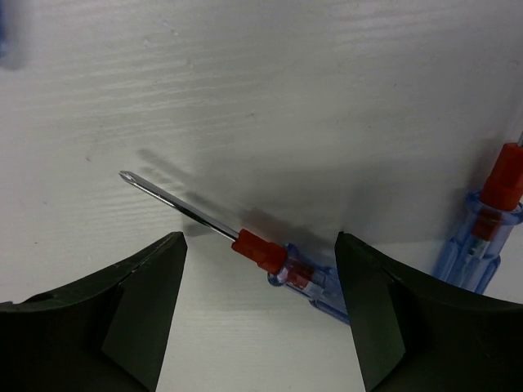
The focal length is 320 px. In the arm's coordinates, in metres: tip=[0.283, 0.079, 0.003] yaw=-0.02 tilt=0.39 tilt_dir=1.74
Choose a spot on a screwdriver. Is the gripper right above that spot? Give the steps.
Screwdriver: at (278, 260)
Where the gripper would land: (258, 239)
Gap right in the image ~ 0.009 m
Gap up in the image ~ -0.001 m
Image right, in the arm's axes = (cos(yaw), sin(yaw)) = (cos(-0.02), sin(-0.02)) = (1.000, -0.020)
Image up, in the arm's axes = (-sin(yaw), cos(yaw)) = (0.020, 1.000)
Move = gap right * image right + gap up * image up = 0.009 * (1.000, -0.020) + (-0.001) * (0.020, 1.000) = (0.009, -0.001) m
New position = tip + move = (0.283, 0.079) + (0.009, -0.001) = (0.292, 0.078) m
Length of the move = sqrt(0.009**2 + (-0.001)**2) = 0.009 m
Lined up (within 0.02 m)? 0.009 < 0.02, so yes
